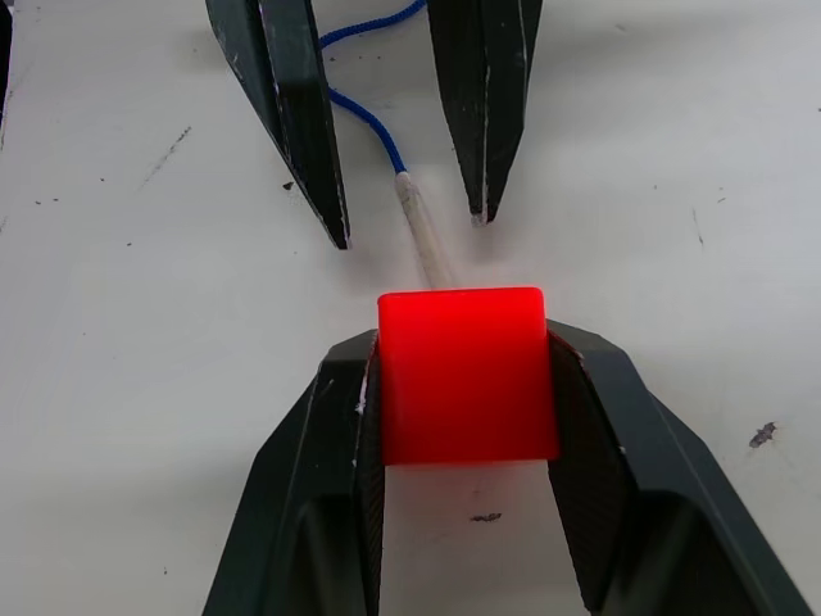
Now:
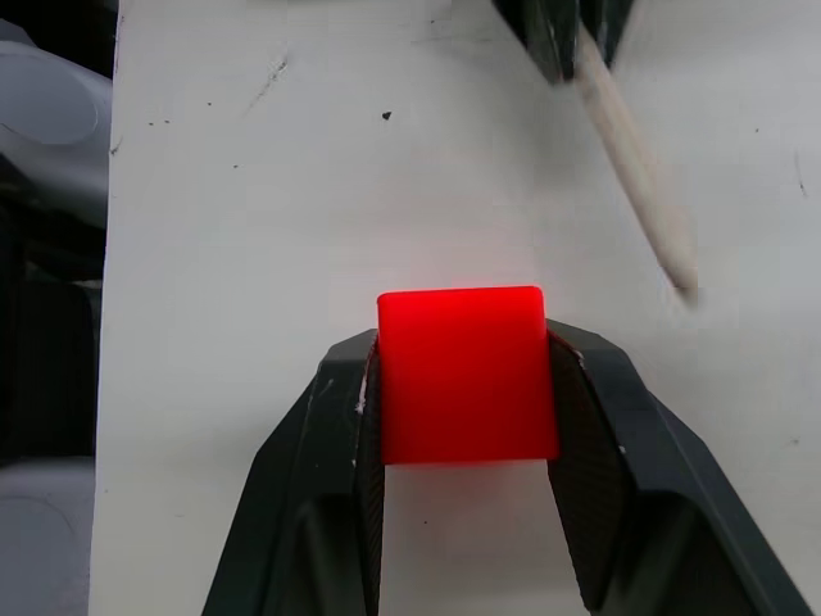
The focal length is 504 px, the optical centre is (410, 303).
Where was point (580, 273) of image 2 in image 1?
hidden
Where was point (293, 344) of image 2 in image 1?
[187, 436]
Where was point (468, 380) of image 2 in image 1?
moved
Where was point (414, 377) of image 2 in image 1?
moved
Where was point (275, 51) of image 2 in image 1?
[173, 124]
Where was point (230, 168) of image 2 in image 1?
[121, 247]
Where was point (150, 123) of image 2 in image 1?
[36, 202]
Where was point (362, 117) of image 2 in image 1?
[264, 188]
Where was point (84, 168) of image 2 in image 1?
hidden
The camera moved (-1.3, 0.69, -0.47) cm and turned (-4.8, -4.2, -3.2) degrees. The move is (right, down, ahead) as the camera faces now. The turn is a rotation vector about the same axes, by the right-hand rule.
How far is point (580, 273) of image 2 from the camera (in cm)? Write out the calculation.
Same point in image 1: hidden, so can't triangulate
Depth: about 10.9 cm
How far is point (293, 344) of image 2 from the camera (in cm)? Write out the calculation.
Same point in image 1: (187, 436)
Lens distortion: small
With the camera's turn undone = (187, 436) rotated by (4.8, 4.2, 3.2) degrees = (228, 378)
Shift in x = 228 - 293 = -65 px
Pixels from centre = 228 - 410 = -182 px
Depth = (focal length * move right - pixels from centre * move ahead) / shift = (504 * (-1.3) - (-182) * (-0.47)) / (-65) = (-655.2 - 85.54) / (-65) = -740.74 / (-65) = 11.4 cm
